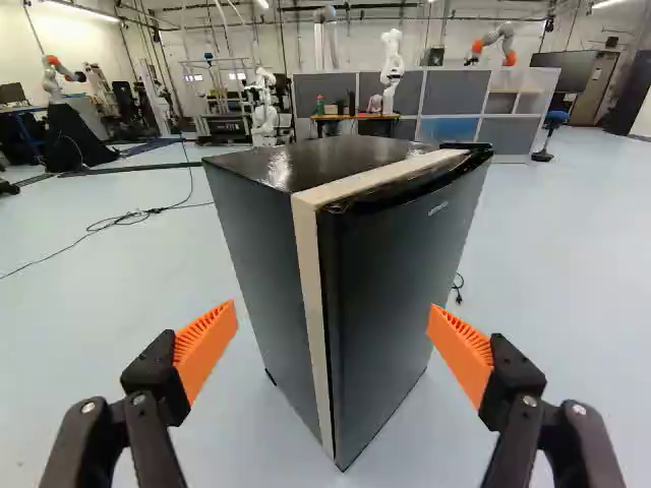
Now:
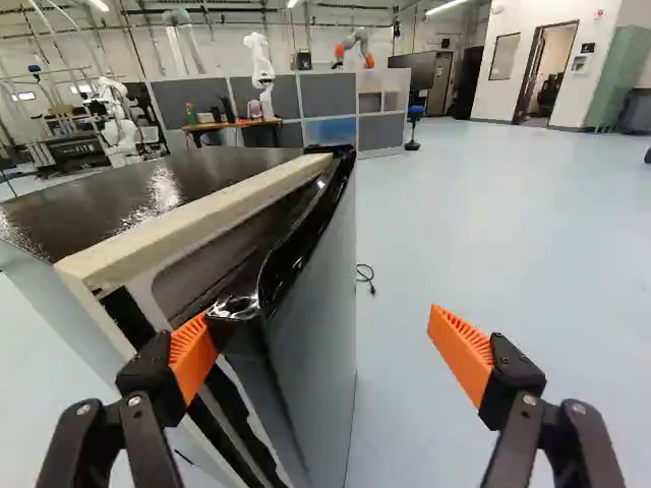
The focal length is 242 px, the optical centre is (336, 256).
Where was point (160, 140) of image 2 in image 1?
[290, 126]
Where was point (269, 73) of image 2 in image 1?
[398, 69]
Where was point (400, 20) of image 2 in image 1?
[556, 14]
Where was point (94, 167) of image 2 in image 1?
[236, 142]
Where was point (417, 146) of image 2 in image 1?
[549, 158]
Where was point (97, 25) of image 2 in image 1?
[256, 21]
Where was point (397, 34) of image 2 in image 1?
[549, 29]
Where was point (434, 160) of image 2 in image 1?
[568, 176]
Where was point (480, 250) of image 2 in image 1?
[606, 291]
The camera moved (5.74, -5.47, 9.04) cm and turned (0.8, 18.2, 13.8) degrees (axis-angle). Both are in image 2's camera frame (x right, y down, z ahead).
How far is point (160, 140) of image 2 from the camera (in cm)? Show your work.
Match in image 1: (290, 126)
Lens distortion: small
Corrected for the turn = (290, 126) rotated by (-0.8, -18.2, -13.8) degrees = (168, 139)
Parallax in x = 168 - 160 = 8 px, too small to triangulate
Depth by eye ≈ 248.6 cm
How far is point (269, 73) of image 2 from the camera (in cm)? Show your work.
Match in image 1: (398, 69)
Lens distortion: small
Corrected for the turn = (398, 69) rotated by (-0.8, -18.2, -13.8) degrees = (275, 74)
Parallax in x = 275 - 269 = 6 px, too small to triangulate
Depth by eye ≈ 233.4 cm
